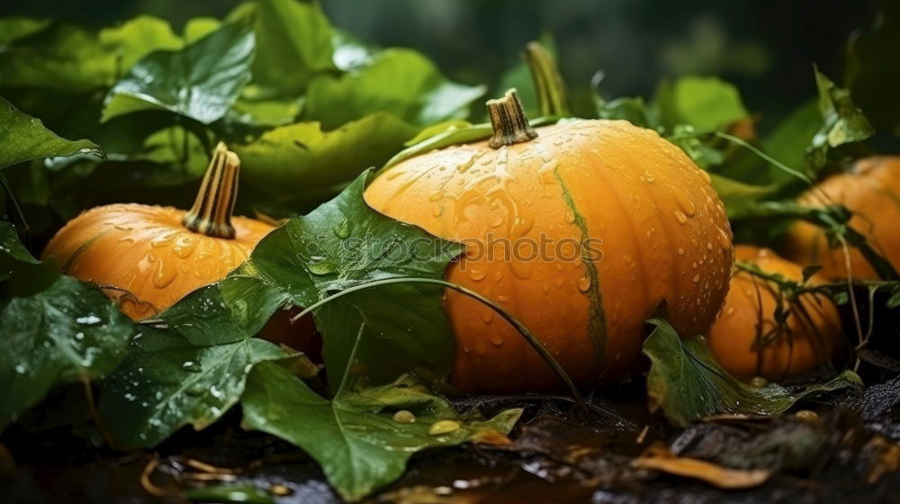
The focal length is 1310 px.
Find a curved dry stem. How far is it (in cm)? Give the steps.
Position in the image: (480, 299)
Opposite edges: (334, 293), (588, 409)
Apparent size = √((588 - 334)² + (409 - 293)²) = 279 px
True size ≈ 13.9 cm
Depth = focal length · true size / apparent size = 1310 · 13.9 / 279 = 65.3 cm
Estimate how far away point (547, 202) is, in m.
0.68
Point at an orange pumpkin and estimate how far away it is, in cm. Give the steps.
Position in the image: (565, 243)
Opposite edges: (368, 202), (730, 265)
Apparent size = √((730 - 368)² + (265 - 202)²) = 367 px
True size ≈ 19.3 cm
Depth = focal length · true size / apparent size = 1310 · 19.3 / 367 = 68.9 cm
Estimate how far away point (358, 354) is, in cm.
68.1
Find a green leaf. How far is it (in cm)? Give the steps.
Position in the image: (350, 264)
Opposite edges: (260, 244), (449, 328)
Apparent size = √((449 - 260)² + (328 - 244)²) = 207 px
True size ≈ 10.7 cm
Depth = focal length · true size / apparent size = 1310 · 10.7 / 207 = 67.7 cm
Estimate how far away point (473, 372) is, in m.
0.70
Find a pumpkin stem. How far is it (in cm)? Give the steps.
Position in the image: (216, 196)
Opposite edges: (206, 235), (227, 147)
Apparent size = √((227 - 206)² + (235 - 147)²) = 90 px
True size ≈ 5.3 cm
Depth = focal length · true size / apparent size = 1310 · 5.3 / 90 = 77.1 cm
